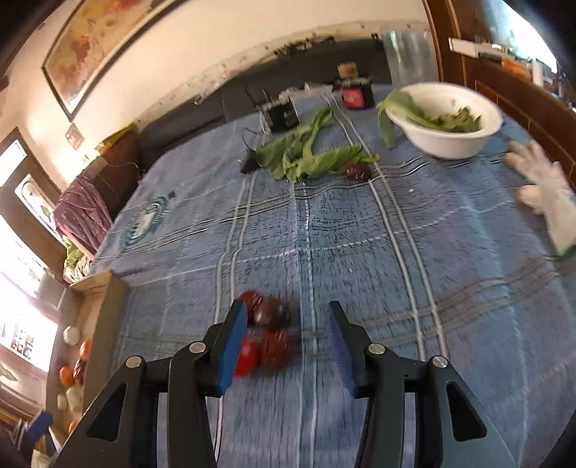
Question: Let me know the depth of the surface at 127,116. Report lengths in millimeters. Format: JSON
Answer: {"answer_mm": 1267}

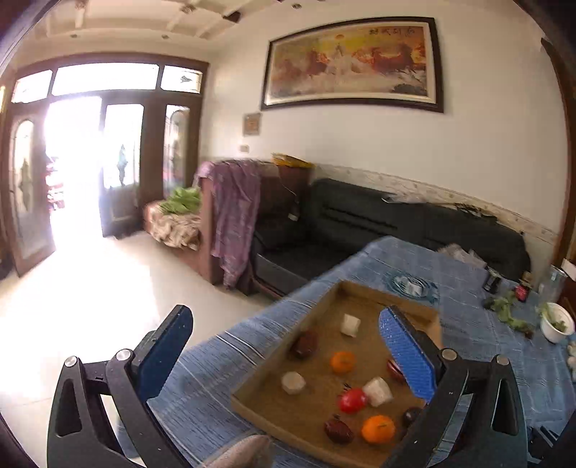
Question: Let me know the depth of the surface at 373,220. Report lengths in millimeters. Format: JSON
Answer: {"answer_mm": 1457}

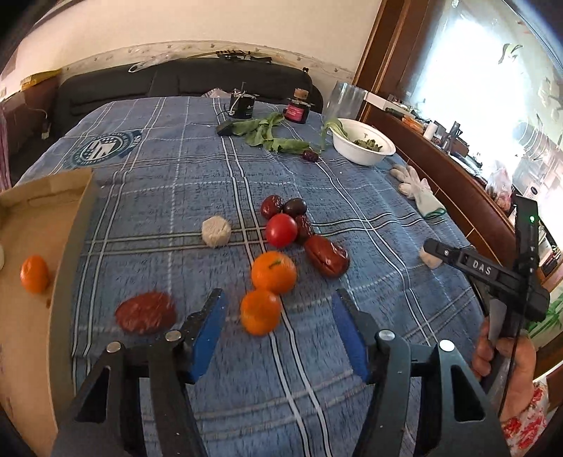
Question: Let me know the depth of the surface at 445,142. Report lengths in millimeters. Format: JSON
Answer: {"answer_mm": 629}

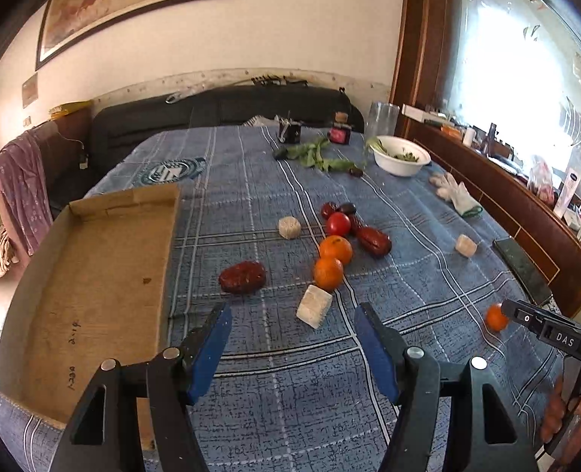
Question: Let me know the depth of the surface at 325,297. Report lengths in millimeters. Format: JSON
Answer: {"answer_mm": 183}

